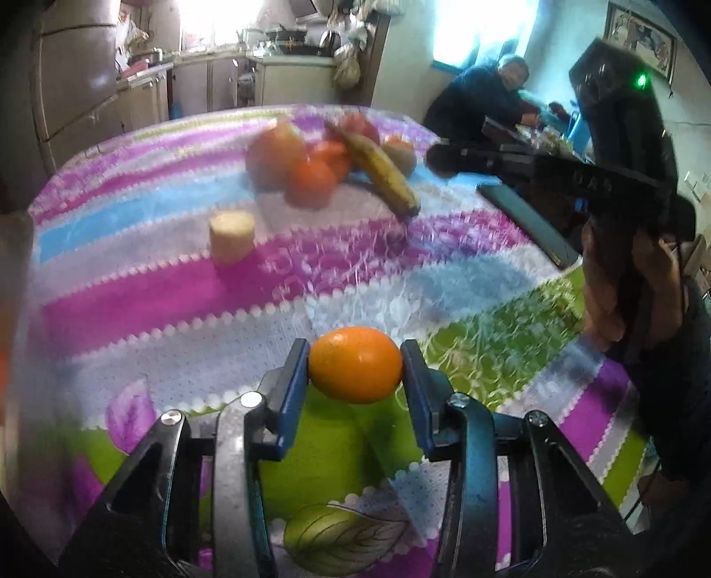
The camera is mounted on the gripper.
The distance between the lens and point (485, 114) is 1.150 m.
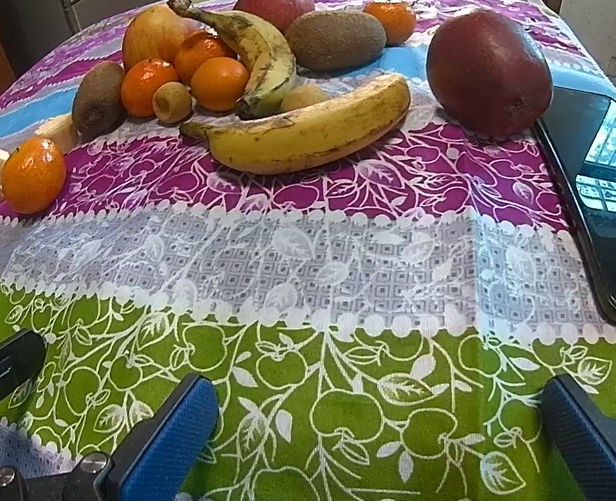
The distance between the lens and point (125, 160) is 0.229 m.
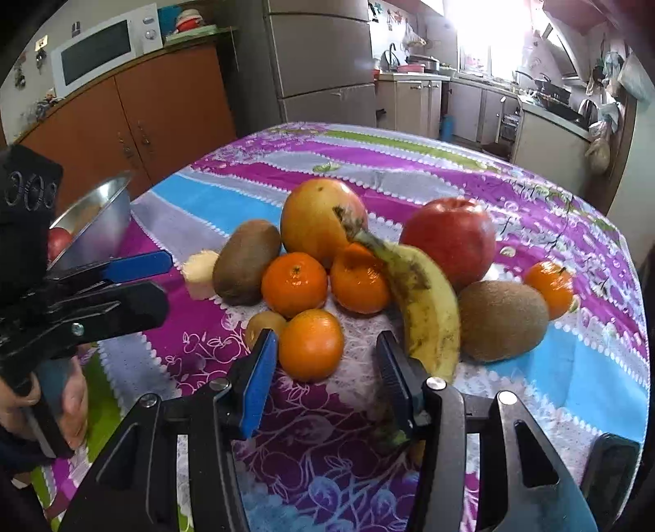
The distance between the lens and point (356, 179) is 0.300 m.
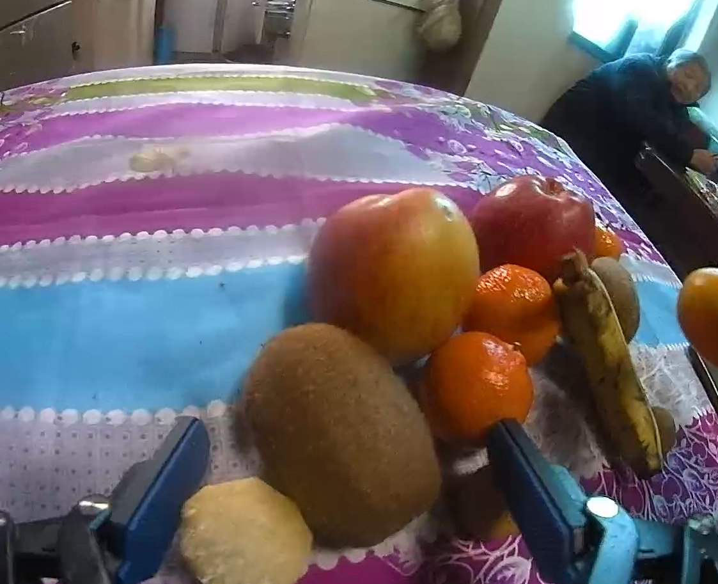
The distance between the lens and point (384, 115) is 0.334 m.
